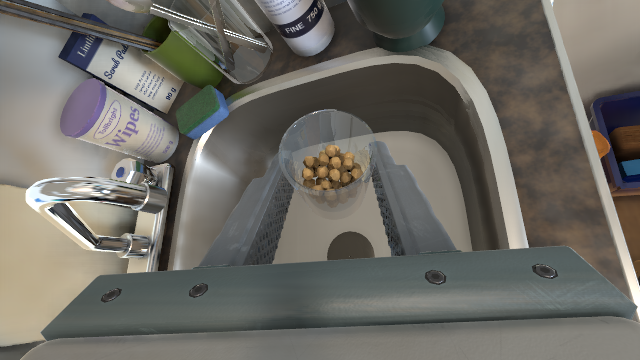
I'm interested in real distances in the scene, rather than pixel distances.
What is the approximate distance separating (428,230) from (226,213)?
439 mm

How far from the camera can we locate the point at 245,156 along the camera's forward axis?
52.3 cm

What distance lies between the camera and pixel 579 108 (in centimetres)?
25.6

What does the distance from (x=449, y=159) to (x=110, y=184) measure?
0.413 meters

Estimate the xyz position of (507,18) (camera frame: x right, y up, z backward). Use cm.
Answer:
(19.5, 16.8, -30.6)

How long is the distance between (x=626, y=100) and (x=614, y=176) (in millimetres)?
227

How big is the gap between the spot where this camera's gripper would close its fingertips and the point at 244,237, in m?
0.108

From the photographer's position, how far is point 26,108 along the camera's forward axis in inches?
14.38

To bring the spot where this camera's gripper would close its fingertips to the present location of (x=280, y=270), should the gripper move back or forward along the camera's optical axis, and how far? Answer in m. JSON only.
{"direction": "back", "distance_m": 0.130}

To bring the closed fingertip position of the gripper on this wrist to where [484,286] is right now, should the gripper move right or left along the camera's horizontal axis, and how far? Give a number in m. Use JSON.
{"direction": "right", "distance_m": 0.028}

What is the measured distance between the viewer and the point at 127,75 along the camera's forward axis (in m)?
0.439

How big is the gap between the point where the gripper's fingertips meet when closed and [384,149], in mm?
41

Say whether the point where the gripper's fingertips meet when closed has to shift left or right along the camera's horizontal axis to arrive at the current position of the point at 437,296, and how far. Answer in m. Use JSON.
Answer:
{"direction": "right", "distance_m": 0.017}

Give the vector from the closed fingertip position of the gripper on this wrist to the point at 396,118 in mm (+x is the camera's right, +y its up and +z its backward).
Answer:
(114, 85, -260)

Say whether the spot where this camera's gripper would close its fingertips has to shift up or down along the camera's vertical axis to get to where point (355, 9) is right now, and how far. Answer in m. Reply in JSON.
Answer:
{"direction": "up", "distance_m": 0.159}

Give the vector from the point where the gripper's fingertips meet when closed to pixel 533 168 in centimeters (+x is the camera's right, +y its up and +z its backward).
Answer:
(18.0, -0.3, -5.1)

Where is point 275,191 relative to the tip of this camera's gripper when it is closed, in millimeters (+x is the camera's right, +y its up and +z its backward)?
(-31, -19, 56)

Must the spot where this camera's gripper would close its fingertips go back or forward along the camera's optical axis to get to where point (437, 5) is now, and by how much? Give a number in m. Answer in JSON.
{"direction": "forward", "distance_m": 0.076}

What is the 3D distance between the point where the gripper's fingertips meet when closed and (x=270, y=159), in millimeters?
369

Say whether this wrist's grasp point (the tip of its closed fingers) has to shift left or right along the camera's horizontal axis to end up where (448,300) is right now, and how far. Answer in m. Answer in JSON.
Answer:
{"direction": "right", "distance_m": 0.019}
